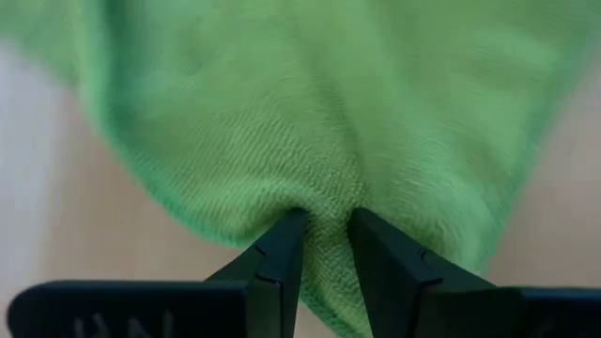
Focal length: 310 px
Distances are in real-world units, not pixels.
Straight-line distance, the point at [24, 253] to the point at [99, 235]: 3.6 cm.
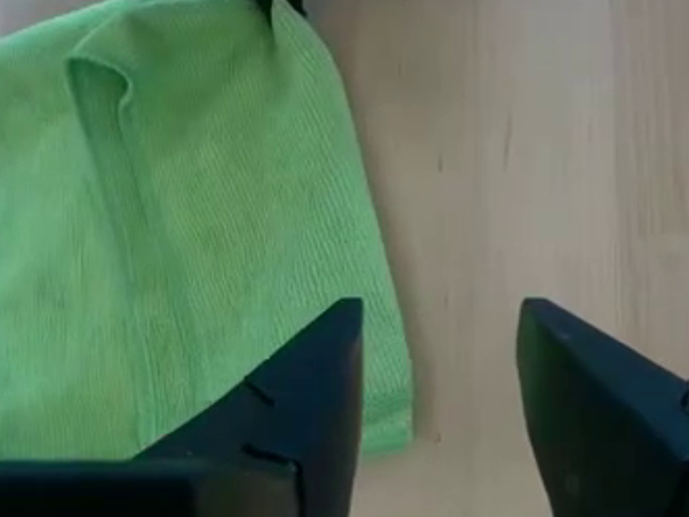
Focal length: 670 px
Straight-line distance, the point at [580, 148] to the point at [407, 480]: 12.7 cm.
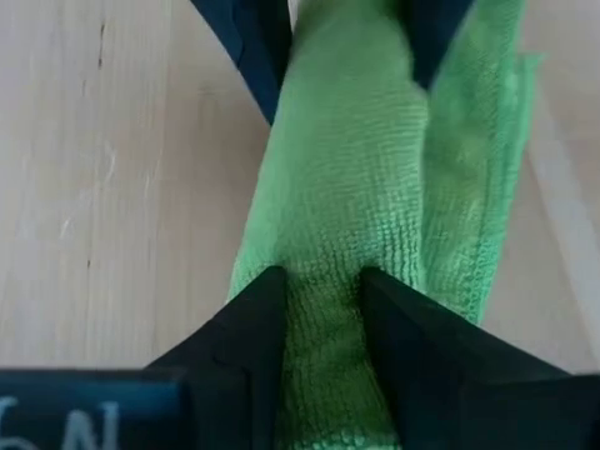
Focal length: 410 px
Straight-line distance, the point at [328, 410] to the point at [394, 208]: 4.8 cm.
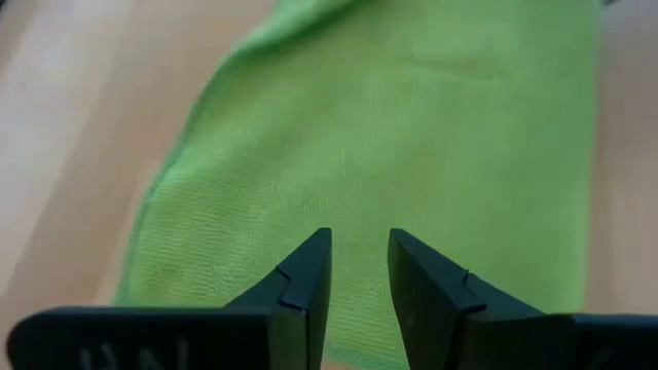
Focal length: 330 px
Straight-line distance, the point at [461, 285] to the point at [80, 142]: 21.5 cm.
